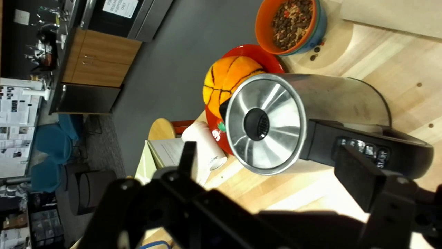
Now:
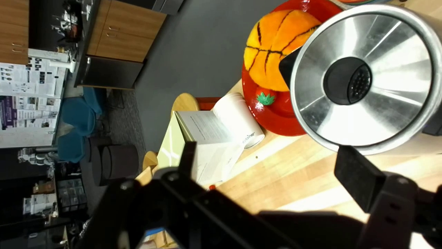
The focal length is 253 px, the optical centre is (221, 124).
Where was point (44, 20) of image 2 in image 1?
[17, 49]
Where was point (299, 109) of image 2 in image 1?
[232, 143]
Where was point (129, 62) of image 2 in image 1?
[106, 88]
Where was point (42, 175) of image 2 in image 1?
[13, 208]
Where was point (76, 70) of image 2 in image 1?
[51, 98]
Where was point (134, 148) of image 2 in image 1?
[113, 174]
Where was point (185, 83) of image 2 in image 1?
[162, 107]
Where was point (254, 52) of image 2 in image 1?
[210, 90]
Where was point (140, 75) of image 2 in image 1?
[118, 100]
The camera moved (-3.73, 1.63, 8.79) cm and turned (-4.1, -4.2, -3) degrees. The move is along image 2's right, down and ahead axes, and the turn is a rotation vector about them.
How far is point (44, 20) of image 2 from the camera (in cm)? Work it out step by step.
Same point in image 1: (17, 49)
Lens distortion: small
With the camera's turn undone = (17, 49) rotated by (4.1, 4.2, 3) degrees = (46, 24)
Parallax in y = 24 - 20 = 4 px, too small to triangulate
Depth by eye ~ 334.3 cm
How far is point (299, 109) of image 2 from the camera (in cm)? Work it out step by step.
Same point in image 1: (232, 143)
Lens distortion: small
With the camera's turn undone = (232, 143) rotated by (4.1, 4.2, 3) degrees = (250, 126)
Parallax in x = 250 - 299 = -49 px
Pixels from centre = 250 - 221 = 29 px
Depth = (focal length * move right - pixels from centre * move ahead) / parallax = (253 * (-3.73) - 29 * 8.79) / (-49) = (-943.69 - 254.91) / (-49) = -1198.6 / (-49) = 24.5 cm
